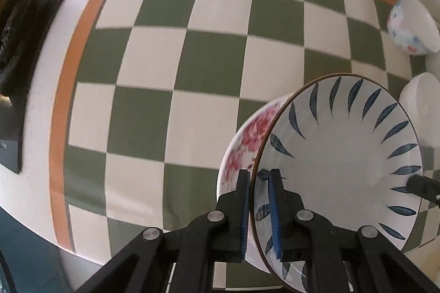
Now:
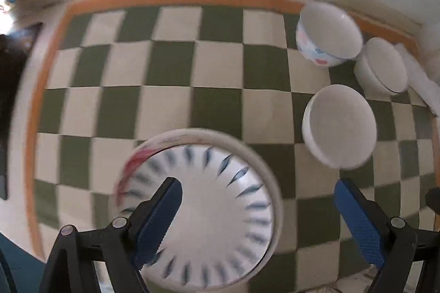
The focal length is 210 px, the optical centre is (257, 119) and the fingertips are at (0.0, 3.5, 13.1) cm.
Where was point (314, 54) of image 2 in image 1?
[409, 41]
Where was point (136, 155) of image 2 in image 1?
[258, 117]
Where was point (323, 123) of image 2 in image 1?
[421, 107]
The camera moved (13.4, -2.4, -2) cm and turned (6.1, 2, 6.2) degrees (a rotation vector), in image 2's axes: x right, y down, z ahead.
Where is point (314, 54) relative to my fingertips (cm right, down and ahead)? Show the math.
Match in image 1: (409, 41)
Lens distortion: too large to triangulate
Estimated depth ≈ 29.5 cm
Right of the camera ≈ 8.5 cm
Down from the camera ≈ -9.7 cm
From the fingertips = (right, down, depth) - fingertips = (8.5, -9.7, 29.5) - (0.0, 3.5, 13.1) = (8.5, -13.2, 16.4) cm
Between the fingers? no
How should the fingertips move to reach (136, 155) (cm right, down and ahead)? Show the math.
Match in image 1: (258, 117)
Lens distortion: too large to triangulate
Estimated depth ≈ 20.5 cm
Right of the camera ≈ -13.6 cm
Down from the camera ≈ 4.1 cm
From the fingertips = (right, down, depth) - fingertips = (-13.6, 4.1, 20.5) - (0.0, 3.5, 13.1) = (-13.6, 0.6, 7.4) cm
Between the fingers? no
